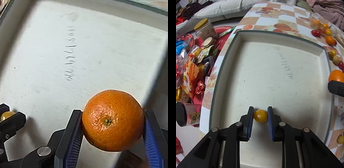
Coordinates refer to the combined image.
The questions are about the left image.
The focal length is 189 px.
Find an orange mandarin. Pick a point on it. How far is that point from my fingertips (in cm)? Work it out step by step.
Where the fingertips would meet: at (113, 120), depth ≈ 12.9 cm
Orange mandarin: at (113, 124), depth ≈ 10.0 cm
Ahead = object depth - fingertip depth = 10.0 - 12.9 = -2.9 cm
Right of the fingertips ≈ -0.1 cm
Down from the fingertips ≈ -0.6 cm
Straight-line distance = sqrt(ahead^2 + right^2 + down^2) = sqrt((-2.9)^2 + (-0.1)^2 + (-0.6)^2) = 3.0 cm
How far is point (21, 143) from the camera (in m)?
0.20
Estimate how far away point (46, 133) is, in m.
0.19
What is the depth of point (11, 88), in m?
0.22
